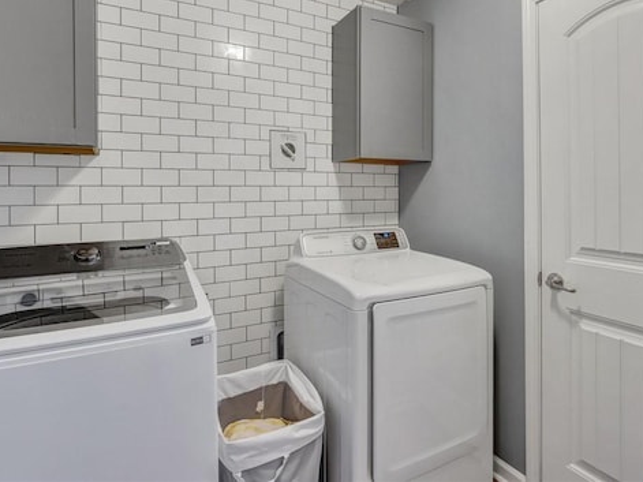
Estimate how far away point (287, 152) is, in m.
2.23
